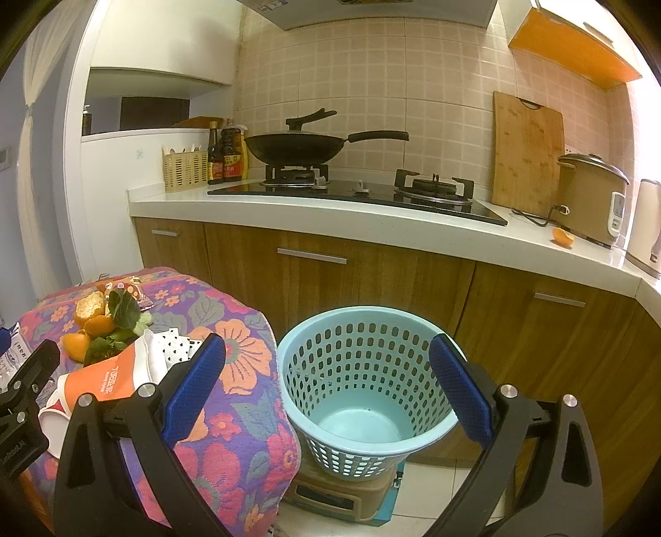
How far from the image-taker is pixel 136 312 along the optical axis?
24.7 cm

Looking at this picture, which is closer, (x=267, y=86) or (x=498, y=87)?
(x=498, y=87)

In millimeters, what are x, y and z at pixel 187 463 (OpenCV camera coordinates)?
(-107, 147, 127)

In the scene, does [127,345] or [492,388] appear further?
[127,345]

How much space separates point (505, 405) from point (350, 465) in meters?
0.310

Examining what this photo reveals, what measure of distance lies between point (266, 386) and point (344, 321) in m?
0.223

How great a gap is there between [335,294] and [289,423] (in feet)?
0.981

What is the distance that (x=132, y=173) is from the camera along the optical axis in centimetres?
63.1

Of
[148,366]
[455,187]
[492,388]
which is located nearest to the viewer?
[492,388]

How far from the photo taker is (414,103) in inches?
30.12

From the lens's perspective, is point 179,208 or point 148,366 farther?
point 179,208

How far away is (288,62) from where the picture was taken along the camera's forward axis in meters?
0.842

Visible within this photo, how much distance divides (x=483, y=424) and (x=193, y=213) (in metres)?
0.646

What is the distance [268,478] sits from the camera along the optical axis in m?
0.167

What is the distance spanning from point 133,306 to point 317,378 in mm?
332

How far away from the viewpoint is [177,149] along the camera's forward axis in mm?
788

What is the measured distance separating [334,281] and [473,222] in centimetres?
28.4

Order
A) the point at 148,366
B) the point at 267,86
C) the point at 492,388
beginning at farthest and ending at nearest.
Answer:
the point at 267,86
the point at 148,366
the point at 492,388

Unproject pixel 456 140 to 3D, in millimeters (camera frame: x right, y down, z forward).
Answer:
(467, -469, 765)

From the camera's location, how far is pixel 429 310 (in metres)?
0.445

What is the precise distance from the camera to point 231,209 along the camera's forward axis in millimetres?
501

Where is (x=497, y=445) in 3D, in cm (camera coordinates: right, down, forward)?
(4.4, 4.6, 4.3)

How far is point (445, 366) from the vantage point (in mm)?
91
